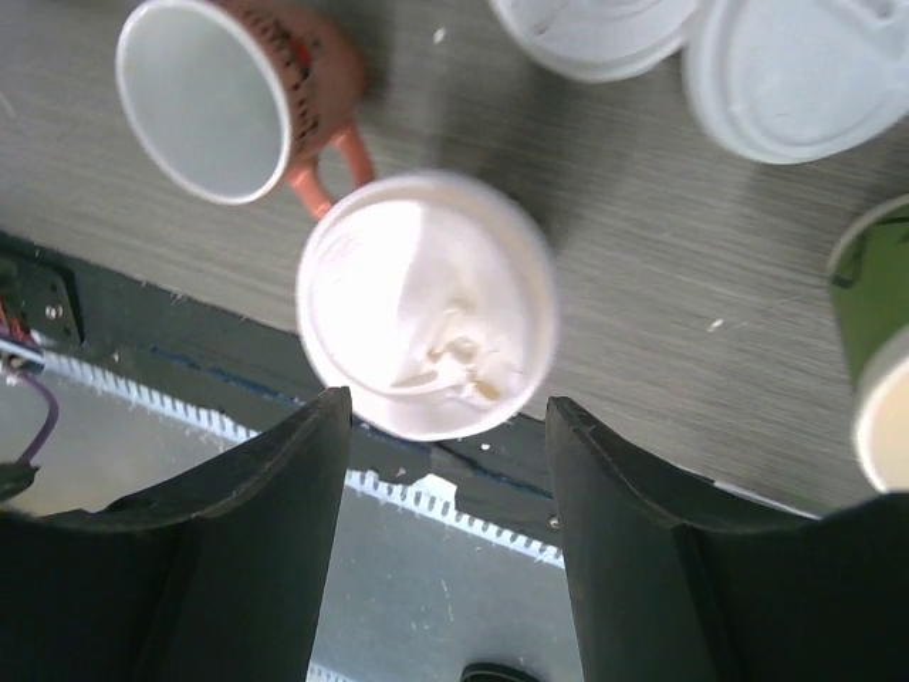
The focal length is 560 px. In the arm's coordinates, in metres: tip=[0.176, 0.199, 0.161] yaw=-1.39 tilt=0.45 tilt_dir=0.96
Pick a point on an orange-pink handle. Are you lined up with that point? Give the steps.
Orange-pink handle: pixel (304, 178)
Where the gripper would land: (479, 349)
Error right in the image: about -0.085 m
Error up in the image: about 0.033 m
Image right, in the arm's axes = (cos(yaw), sin(yaw)) = (cos(-1.39), sin(-1.39)) = (0.180, -0.984)
Image up, in the arm's axes = (-sin(yaw), cos(yaw)) = (0.984, 0.180)
Move = error right * image right + error up * image up = -0.085 * (0.180, -0.984) + 0.033 * (0.984, 0.180) = (0.017, 0.090) m
Goal = tip + move = (0.176, 0.199) + (0.017, 0.090) = (0.193, 0.289) m
Length of the move = sqrt(0.017^2 + 0.090^2) = 0.092 m
Lined up (within 0.02 m)? 0.092 >= 0.02, so no
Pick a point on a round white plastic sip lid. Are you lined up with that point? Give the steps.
Round white plastic sip lid: pixel (428, 309)
Where the gripper would land: (479, 349)
Error right in the image: about -0.017 m
Error up in the image: about 0.010 m
Image right, in the arm's axes = (cos(yaw), sin(yaw)) = (cos(-1.39), sin(-1.39)) = (0.180, -0.984)
Image up, in the arm's axes = (-sin(yaw), cos(yaw)) = (0.984, 0.180)
Move = error right * image right + error up * image up = -0.017 * (0.180, -0.984) + 0.010 * (0.984, 0.180) = (0.007, 0.019) m
Goal = tip + move = (0.176, 0.199) + (0.007, 0.019) = (0.183, 0.218) m
Length of the move = sqrt(0.007^2 + 0.019^2) = 0.02025 m
Lined up (within 0.02 m)? 0.02025 >= 0.02, so no
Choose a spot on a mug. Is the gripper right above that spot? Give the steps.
Mug: pixel (869, 262)
Where the gripper would land: (479, 349)
Error right in the image: about 0.121 m
Error up in the image: about 0.016 m
Image right, in the arm's axes = (cos(yaw), sin(yaw)) = (cos(-1.39), sin(-1.39)) = (0.180, -0.984)
Image up, in the arm's axes = (-sin(yaw), cos(yaw)) = (0.984, 0.180)
Move = error right * image right + error up * image up = 0.121 * (0.180, -0.984) + 0.016 * (0.984, 0.180) = (0.038, -0.116) m
Goal = tip + move = (0.176, 0.199) + (0.038, -0.116) = (0.214, 0.083) m
Length of the move = sqrt(0.038^2 + (-0.116)^2) = 0.122 m
Lined up (within 0.02 m)? 0.122 >= 0.02, so no
